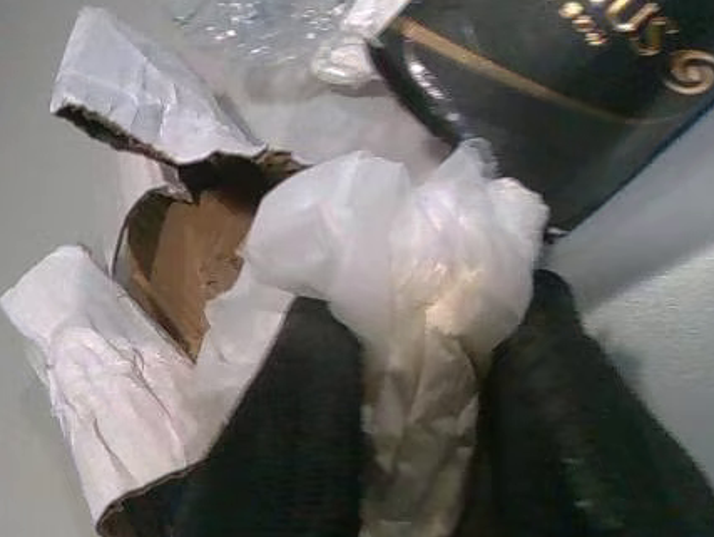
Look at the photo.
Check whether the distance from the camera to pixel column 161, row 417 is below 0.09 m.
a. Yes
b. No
b

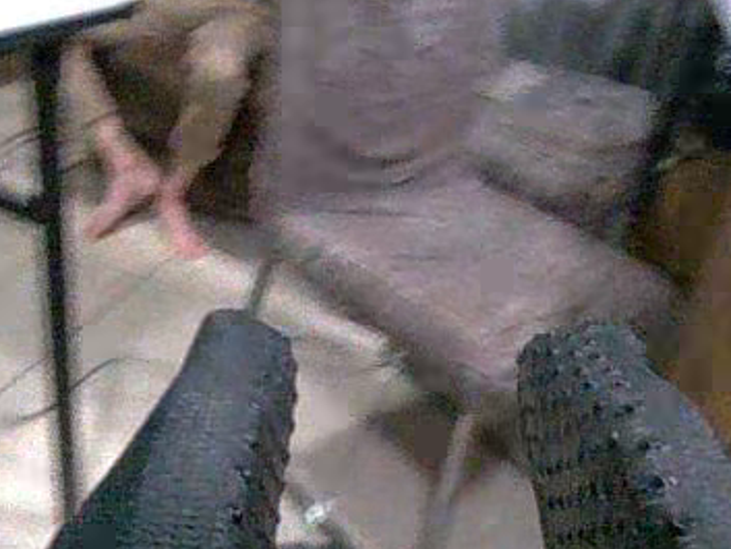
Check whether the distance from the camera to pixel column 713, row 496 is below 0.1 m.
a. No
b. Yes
b

